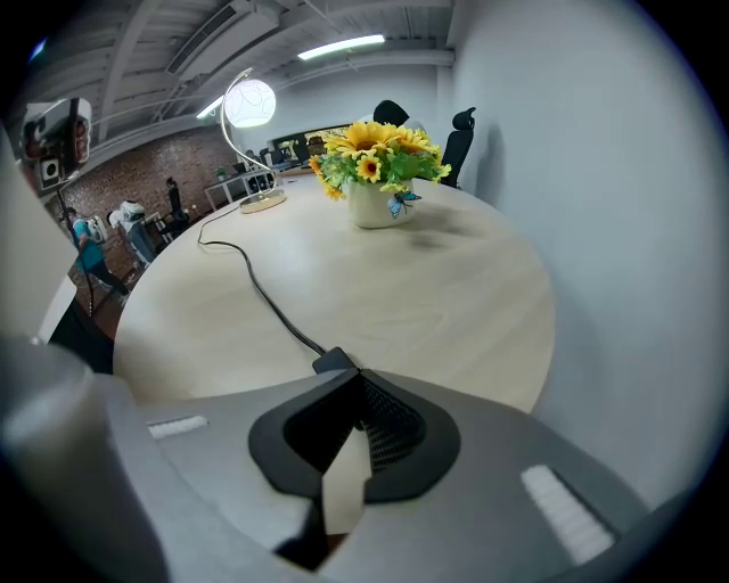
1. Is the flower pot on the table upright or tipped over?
The flower pot is standing upright.
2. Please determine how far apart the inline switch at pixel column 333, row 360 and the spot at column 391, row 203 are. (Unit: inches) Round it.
7 in
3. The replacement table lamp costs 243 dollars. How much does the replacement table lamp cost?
243 dollars
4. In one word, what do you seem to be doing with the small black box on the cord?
Switching
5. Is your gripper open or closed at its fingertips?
It looks closed or nearly closed, with the fingertips together at the small black box on the cord.
